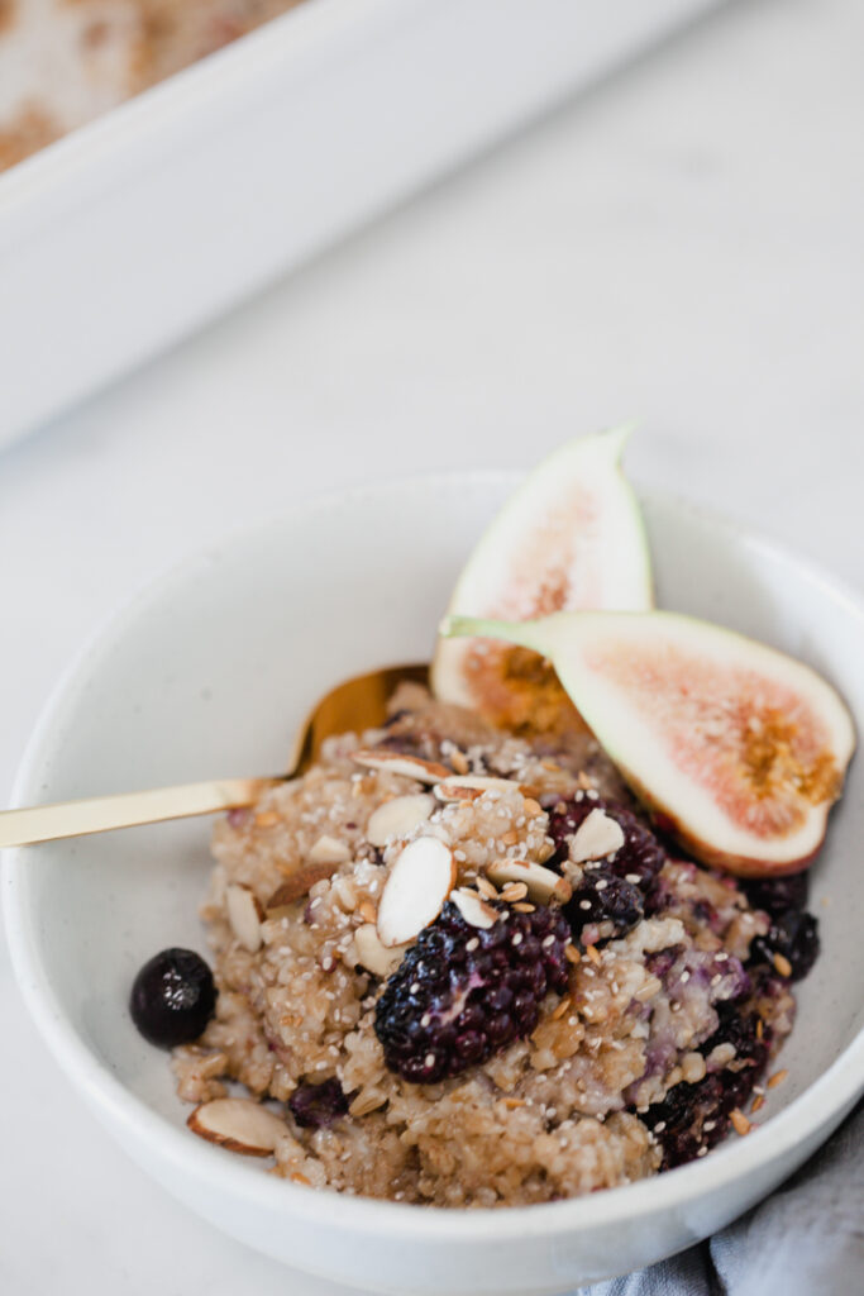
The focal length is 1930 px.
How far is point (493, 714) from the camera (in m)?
0.300
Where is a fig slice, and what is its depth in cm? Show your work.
Pixel: (702, 729)
Edges: (445, 619), (826, 818)
Size in the image = sqrt((826 - 445)^2 + (818 - 619)^2) = 430 px
Actual size: about 6.2 cm
Distance = focal length * actual size / size in the image = 1930 * 6.2 / 430 = 27.8 cm
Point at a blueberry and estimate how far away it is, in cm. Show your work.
Pixel: (172, 997)
Edges: (160, 1047), (186, 951)
Size in the image = sqrt((186 - 160)^2 + (1047 - 951)^2) = 99 px
Actual size: about 1.4 cm
Distance = focal length * actual size / size in the image = 1930 * 1.4 / 99 = 27.3 cm
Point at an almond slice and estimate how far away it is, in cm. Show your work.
Pixel: (415, 891)
Edges: (386, 947), (439, 842)
Size in the image = sqrt((439 - 386)^2 + (947 - 842)^2) = 118 px
Actual size: about 1.5 cm
Distance = focal length * actual size / size in the image = 1930 * 1.5 / 118 = 24.5 cm
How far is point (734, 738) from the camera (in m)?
0.285
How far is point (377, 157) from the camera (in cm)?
37.4
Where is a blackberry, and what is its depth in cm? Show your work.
Pixel: (471, 991)
Edges: (385, 1057), (563, 919)
Size in the image = sqrt((563 - 385)^2 + (1057 - 919)^2) = 225 px
Actual size: about 2.8 cm
Distance = focal length * actual size / size in the image = 1930 * 2.8 / 225 = 24.0 cm
